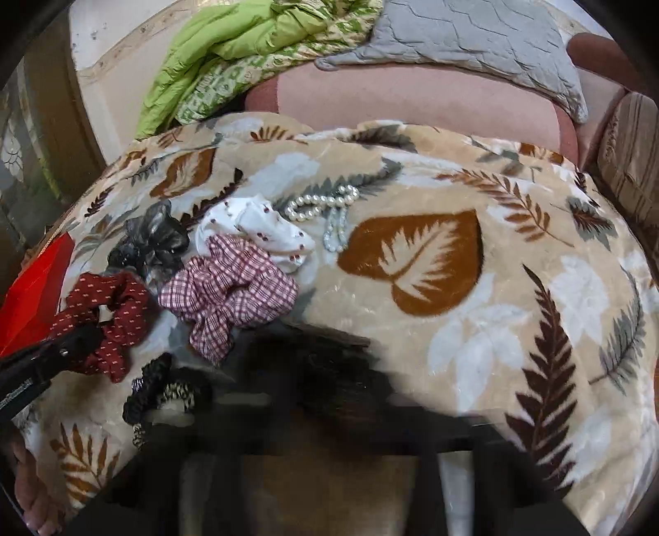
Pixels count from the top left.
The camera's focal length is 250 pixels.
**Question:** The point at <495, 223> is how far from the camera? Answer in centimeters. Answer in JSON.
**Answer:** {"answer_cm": 22.5}

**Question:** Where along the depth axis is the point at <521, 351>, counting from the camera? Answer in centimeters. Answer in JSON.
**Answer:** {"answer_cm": 13.8}

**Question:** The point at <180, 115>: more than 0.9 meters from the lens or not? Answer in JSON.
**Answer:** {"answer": false}

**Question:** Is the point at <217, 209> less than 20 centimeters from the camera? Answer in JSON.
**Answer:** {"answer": true}

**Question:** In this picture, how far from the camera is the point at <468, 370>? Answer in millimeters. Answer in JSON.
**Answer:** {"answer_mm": 137}

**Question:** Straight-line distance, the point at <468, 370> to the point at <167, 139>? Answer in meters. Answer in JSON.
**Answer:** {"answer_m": 0.734}

